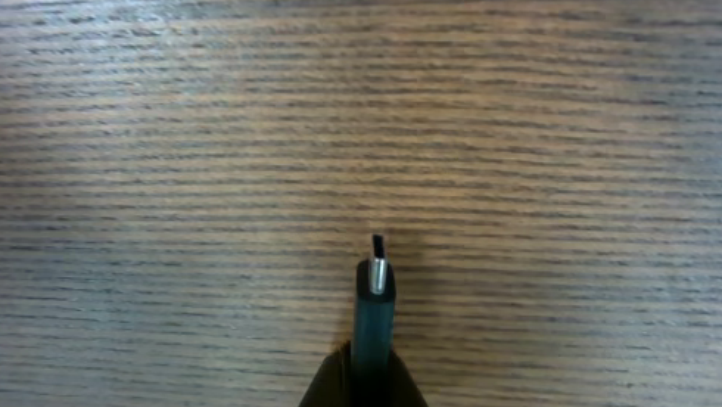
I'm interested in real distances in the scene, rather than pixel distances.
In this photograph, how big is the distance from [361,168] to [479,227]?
0.073 ft

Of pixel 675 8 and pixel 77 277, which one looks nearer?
pixel 675 8

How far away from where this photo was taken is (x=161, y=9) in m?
0.072

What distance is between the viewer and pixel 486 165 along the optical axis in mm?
76

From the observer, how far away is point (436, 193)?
7.9 cm

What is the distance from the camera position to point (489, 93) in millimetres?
72

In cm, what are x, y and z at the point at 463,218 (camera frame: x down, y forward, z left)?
(0.3, 8.0, -1.7)

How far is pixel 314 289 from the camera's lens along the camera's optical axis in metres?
0.089

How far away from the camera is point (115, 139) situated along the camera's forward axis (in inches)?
3.18

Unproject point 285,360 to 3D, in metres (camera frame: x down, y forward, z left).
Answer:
(0.031, 0.096, 0.015)

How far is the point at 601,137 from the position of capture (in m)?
0.073

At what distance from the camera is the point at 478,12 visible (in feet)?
0.222

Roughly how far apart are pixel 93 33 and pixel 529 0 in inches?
2.59

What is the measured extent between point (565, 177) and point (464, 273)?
0.023 m

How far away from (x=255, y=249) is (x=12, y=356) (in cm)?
6.3

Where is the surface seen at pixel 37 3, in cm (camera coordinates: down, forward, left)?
(-3.1, 7.3, 5.0)

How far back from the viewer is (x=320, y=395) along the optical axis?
0.074 metres

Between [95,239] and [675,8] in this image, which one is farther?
[95,239]

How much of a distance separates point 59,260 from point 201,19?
0.055m

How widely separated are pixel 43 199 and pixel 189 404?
0.052 meters
